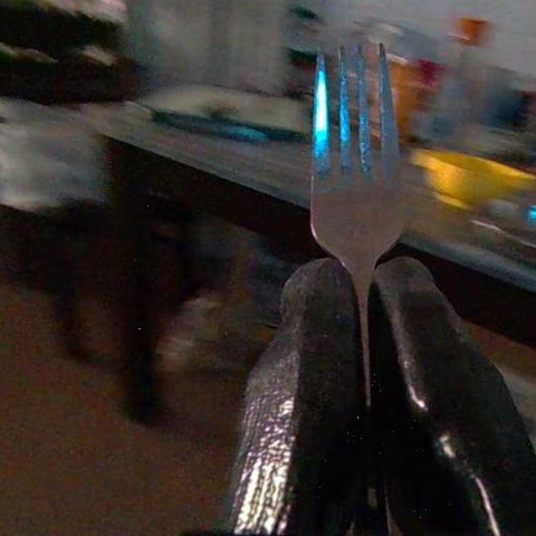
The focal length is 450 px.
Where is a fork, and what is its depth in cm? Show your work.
Position in the image: (355, 206)
Edges: (313, 232), (401, 232)
Span in pixels = 401 - 313 = 88 px
True span: about 2.1 cm
Depth = focal length * true span / span in pixels = 450 * 2.1 / 88 = 10.7 cm
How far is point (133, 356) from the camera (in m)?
0.943
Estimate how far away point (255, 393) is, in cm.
6.3
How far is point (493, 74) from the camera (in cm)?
97.0
